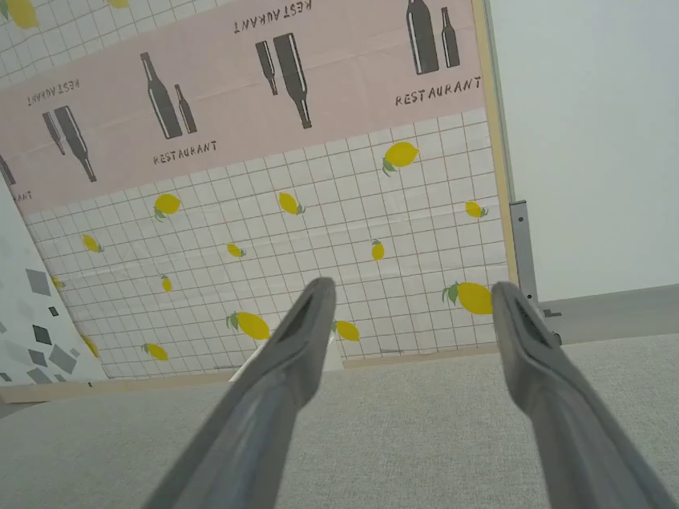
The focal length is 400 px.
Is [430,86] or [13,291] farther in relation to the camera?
[13,291]

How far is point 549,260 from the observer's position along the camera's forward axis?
37.24 inches

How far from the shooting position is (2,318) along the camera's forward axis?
4.457 feet

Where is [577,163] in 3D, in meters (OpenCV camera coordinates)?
(0.555, -0.215, 0.851)

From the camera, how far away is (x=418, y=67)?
75.1 cm

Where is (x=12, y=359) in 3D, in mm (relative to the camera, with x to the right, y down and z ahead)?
(-1068, 346, 1431)

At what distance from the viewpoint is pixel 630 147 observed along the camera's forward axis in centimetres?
80.6

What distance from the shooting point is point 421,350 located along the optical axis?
94.6 cm

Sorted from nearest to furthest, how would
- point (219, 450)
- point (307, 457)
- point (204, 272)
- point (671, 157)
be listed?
1. point (219, 450)
2. point (307, 457)
3. point (671, 157)
4. point (204, 272)

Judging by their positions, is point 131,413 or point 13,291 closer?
point 131,413

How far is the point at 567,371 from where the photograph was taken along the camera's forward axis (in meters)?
0.07

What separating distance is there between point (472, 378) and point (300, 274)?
64.6 cm

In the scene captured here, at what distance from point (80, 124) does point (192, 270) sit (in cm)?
42.7

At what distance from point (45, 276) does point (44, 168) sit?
320 millimetres

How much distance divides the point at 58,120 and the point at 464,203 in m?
0.98

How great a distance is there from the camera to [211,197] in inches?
38.71

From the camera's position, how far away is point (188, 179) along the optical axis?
982 millimetres

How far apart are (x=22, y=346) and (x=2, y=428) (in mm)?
966

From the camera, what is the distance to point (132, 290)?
45.53 inches

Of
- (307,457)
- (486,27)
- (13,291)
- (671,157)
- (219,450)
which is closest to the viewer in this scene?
(219,450)

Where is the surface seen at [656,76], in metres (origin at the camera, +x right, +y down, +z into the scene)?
(0.676, -0.385, 0.746)

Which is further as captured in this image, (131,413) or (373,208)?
(373,208)

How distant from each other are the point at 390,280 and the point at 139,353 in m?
0.80
